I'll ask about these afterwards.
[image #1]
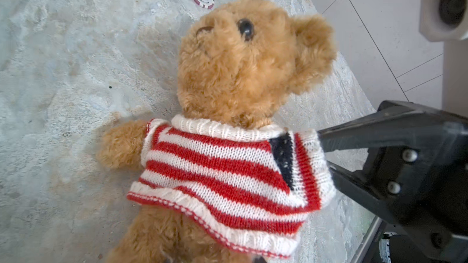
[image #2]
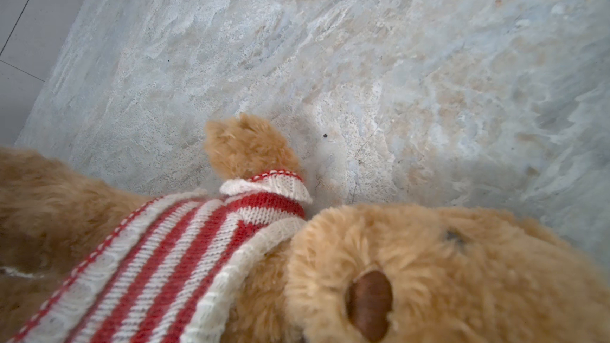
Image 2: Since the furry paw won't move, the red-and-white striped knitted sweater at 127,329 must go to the right in the image to meet it.
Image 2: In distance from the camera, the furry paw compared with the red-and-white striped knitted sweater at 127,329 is farther.
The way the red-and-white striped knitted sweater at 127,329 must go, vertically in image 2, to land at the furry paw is up.
